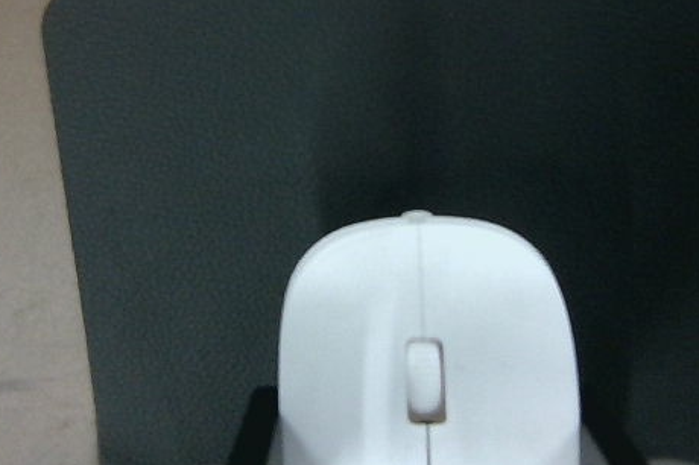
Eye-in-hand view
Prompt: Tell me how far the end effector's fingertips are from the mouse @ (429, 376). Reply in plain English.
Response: From the end effector fingertips to the mouse @ (429, 376) it is 1.2 inches.

